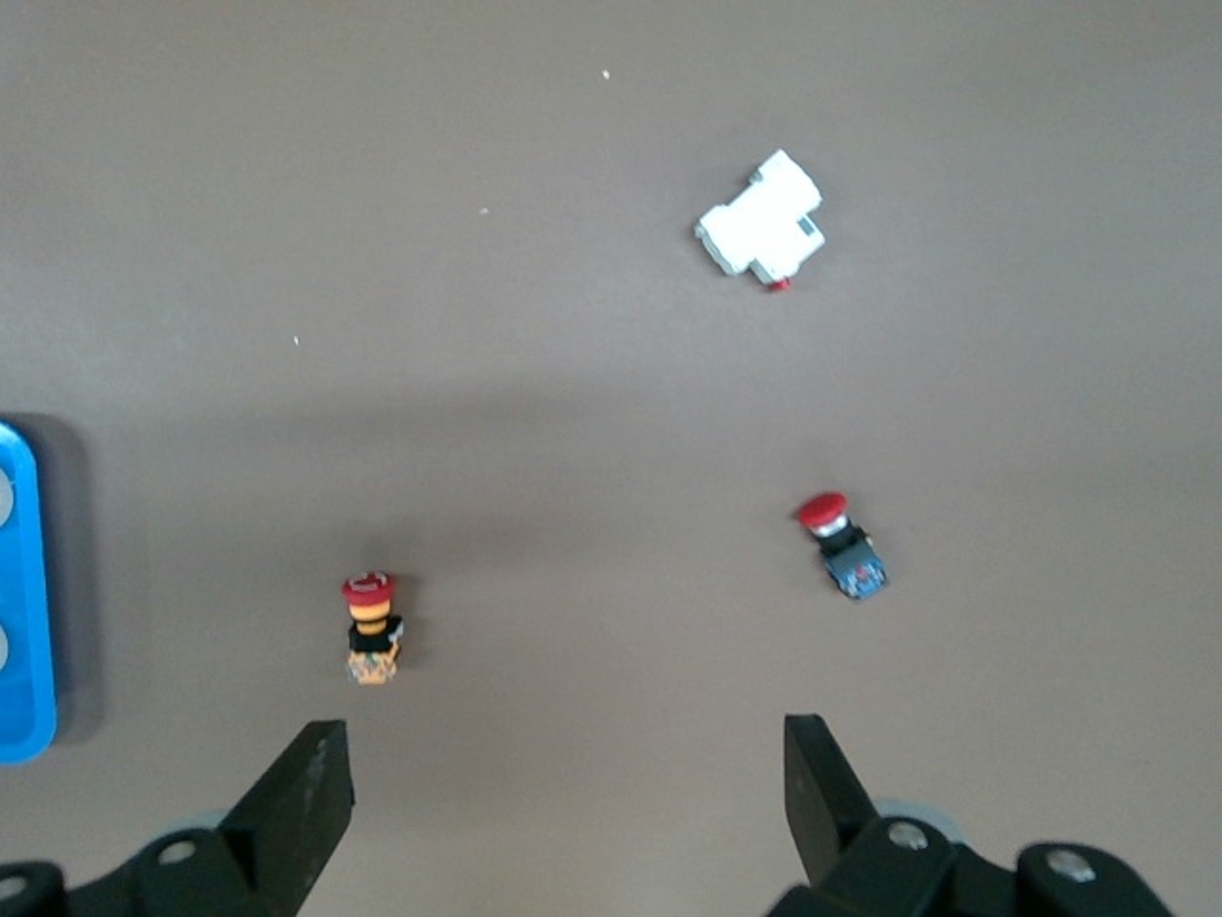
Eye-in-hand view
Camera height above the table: 21.8 inches
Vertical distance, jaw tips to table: 15.8 inches
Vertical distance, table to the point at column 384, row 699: 0.0 inches
